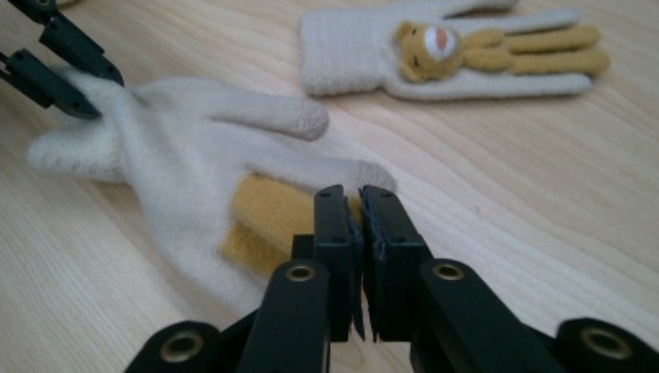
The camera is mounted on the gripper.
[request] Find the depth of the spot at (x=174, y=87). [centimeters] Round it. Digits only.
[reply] 18
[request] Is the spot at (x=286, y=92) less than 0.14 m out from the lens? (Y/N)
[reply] N.
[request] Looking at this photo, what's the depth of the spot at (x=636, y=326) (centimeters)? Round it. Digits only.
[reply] 17
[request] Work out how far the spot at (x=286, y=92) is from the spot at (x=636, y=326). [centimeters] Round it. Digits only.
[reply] 23
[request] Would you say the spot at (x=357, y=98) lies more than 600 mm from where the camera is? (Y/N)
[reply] N.
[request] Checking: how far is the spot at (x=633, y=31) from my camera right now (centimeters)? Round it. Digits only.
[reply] 26
